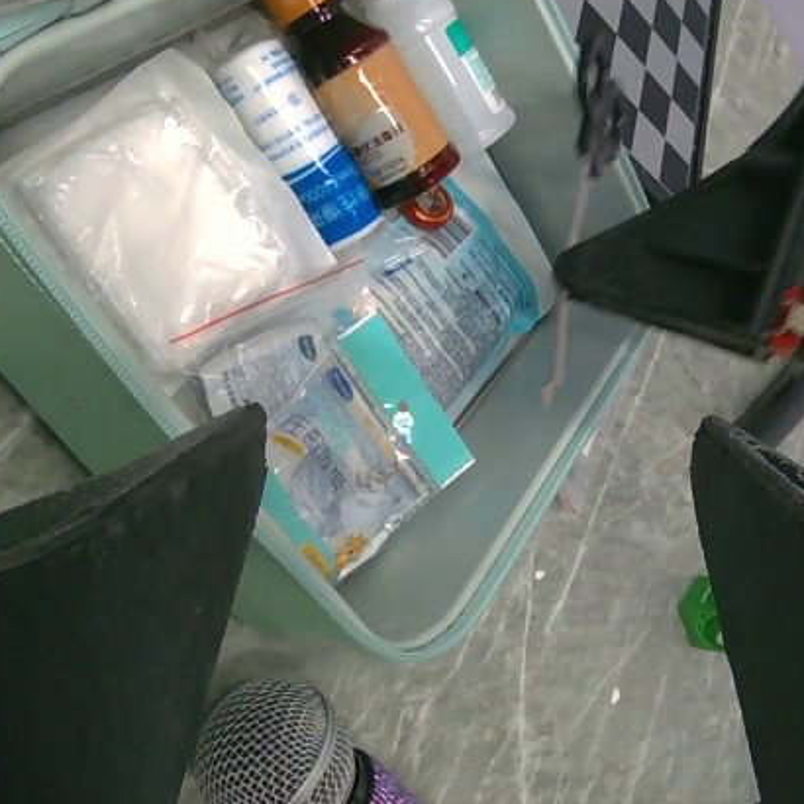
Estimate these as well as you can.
1. how far forward must the claw go to be level with the white plastic-wrapped pouch located at x=153, y=195
No need to be exact.
12 cm
2. Which side of the fingers is the medicine kit on, and how far over? No need to be exact.
4 cm left
3. Exercise: find the lateral displacement from the fingertips to the white plastic-wrapped pouch located at x=153, y=195. No need to be exact.
12 cm left
4. I want to know the distance between the gripper fingertips and the scissors located at x=608, y=112. No need to be exact.
21 cm
5. I'd like the distance from the camera to the medicine kit. No need to be exact.
31 cm
